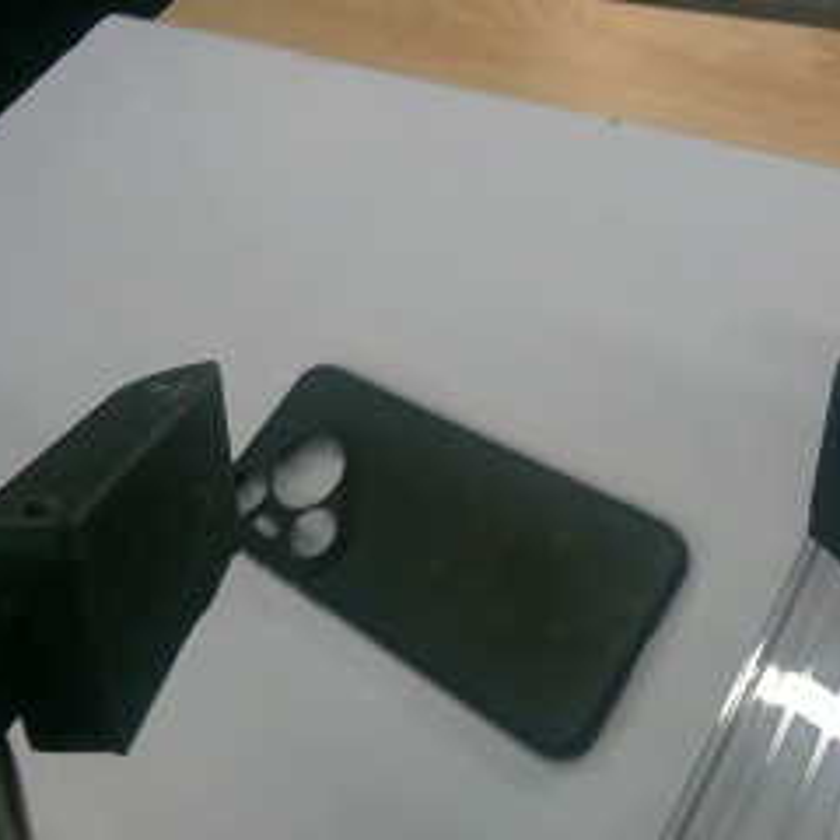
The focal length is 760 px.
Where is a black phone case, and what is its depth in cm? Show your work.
Location: (495, 568)
Endpoints: (390, 649), (499, 449)
Apparent span = √((499 - 390)² + (649 - 449)²) = 228 px
True span ≈ 7.4 cm
Distance = focal length · true span / apparent span = 760 · 7.4 / 228 = 24.7 cm
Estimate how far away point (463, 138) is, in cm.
36.0
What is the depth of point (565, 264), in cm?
30.4
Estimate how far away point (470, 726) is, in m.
0.23
